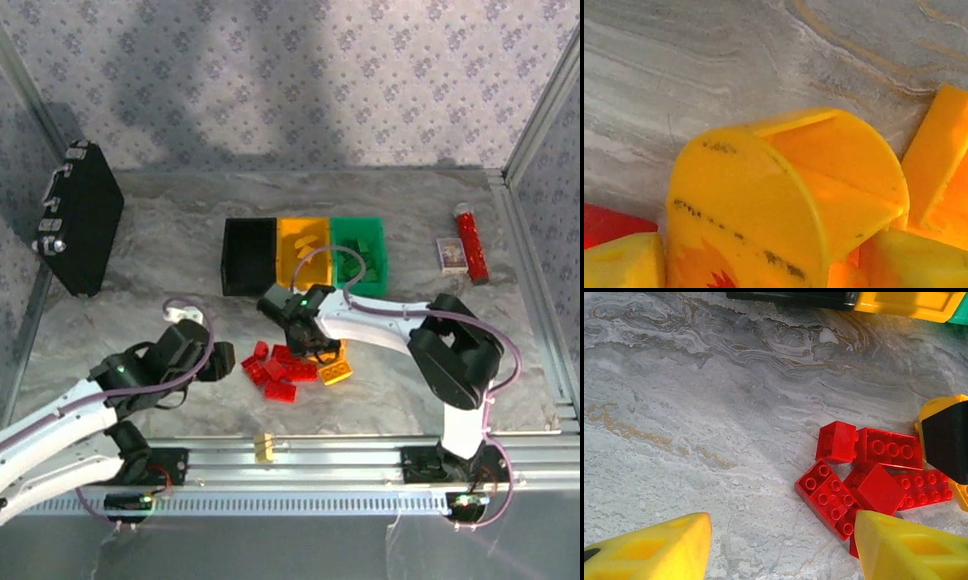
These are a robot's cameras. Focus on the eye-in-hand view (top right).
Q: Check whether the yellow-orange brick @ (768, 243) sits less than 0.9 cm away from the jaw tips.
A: no
